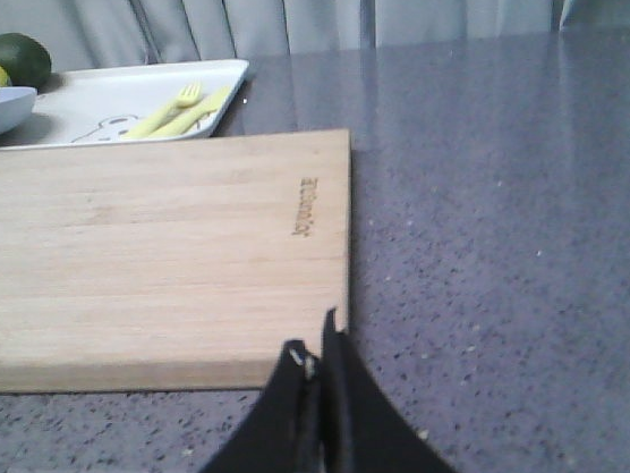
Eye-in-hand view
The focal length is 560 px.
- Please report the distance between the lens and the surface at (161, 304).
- 0.240 m
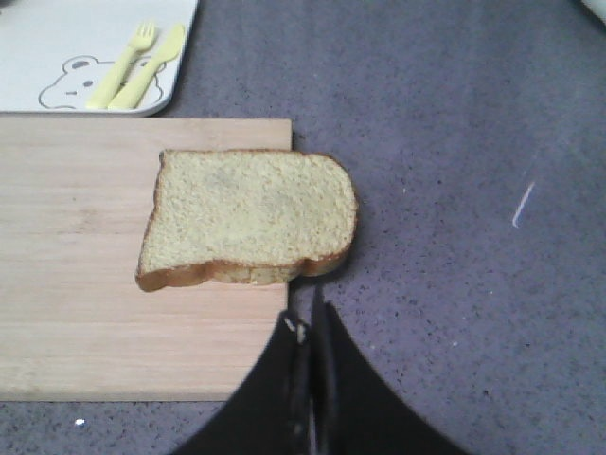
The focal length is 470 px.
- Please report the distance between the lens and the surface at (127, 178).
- 0.361 m
